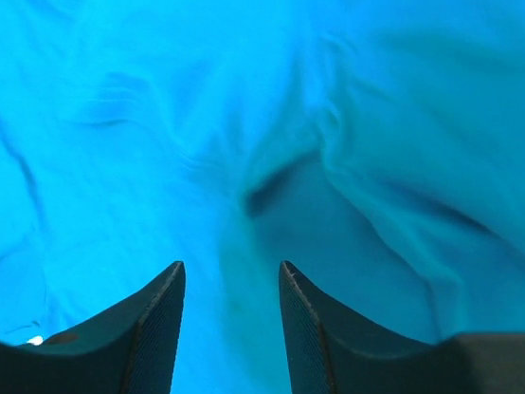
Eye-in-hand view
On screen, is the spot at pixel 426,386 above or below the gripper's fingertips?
below
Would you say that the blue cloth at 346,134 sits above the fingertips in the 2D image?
yes
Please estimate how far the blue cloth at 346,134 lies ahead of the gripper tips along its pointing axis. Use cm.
3.9cm
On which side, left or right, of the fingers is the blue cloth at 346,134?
right
